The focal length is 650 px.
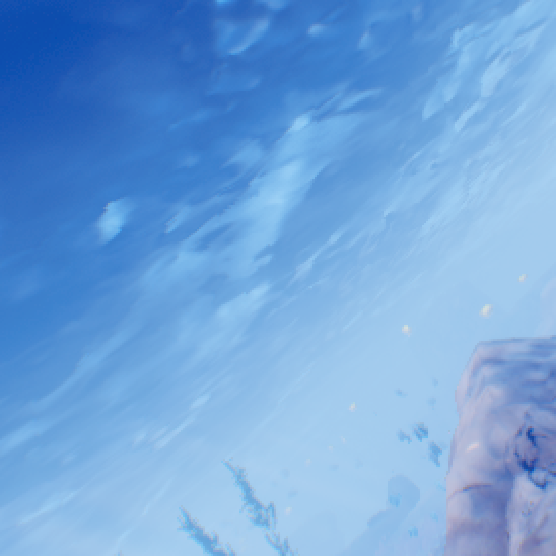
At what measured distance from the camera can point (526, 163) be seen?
42649mm

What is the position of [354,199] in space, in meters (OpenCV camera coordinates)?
(2.92, -2.96, 23.80)

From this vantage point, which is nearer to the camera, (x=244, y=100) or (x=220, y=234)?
(x=244, y=100)

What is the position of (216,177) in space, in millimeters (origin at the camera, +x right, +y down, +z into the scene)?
(-1338, -2459, 15789)

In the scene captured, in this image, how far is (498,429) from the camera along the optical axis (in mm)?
7888

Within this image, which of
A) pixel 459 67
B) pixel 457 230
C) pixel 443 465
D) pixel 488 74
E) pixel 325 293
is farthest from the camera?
pixel 443 465

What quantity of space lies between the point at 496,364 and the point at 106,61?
7.59 m

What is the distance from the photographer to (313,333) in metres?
37.6

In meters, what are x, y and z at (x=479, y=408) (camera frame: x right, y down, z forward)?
(2.68, 1.69, 8.46)

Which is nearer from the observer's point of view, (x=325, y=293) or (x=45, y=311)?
(x=45, y=311)

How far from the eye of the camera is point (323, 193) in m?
21.3

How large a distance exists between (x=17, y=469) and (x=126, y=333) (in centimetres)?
623

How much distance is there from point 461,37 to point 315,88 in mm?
6198

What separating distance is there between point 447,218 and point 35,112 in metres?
31.1

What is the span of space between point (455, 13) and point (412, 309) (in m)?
45.4

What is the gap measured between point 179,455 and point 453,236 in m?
22.2

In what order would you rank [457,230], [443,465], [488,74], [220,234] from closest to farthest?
1. [220,234]
2. [488,74]
3. [457,230]
4. [443,465]

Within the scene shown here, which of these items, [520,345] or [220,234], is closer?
[520,345]

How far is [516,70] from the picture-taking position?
24.4 metres

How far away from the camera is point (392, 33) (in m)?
15.4

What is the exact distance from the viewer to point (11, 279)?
1396cm

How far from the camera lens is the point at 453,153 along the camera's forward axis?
27.9m

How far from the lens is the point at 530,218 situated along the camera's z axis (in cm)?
7260
